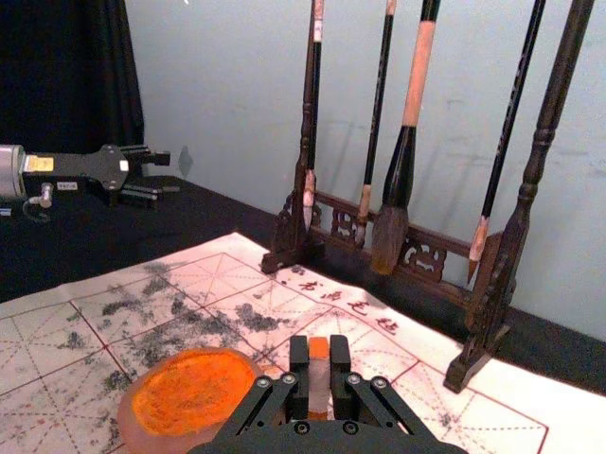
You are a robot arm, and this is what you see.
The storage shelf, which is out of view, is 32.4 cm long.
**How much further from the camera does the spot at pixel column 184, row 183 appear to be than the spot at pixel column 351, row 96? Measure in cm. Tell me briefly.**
About 33.5 cm.

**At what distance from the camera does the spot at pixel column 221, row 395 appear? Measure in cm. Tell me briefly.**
About 27.2 cm from the camera.

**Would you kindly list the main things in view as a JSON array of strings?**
["calligraphy brushes", "wooden brush stand", "white mat with red grid lines", "round orange dish", "robot gripper in the foreground", "robot arm at the left", "black curtain", "pale wall"]

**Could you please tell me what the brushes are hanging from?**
The brushes are hanging from a dark wooden stand.

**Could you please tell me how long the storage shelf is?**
32.4 cm

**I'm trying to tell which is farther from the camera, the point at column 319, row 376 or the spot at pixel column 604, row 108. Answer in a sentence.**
My answer is the spot at pixel column 604, row 108.

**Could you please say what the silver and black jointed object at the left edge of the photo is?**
It is a robot arm with a gripper on its end.

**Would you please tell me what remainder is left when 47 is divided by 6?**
The remainder is 5, since 6 times 7 is 42.

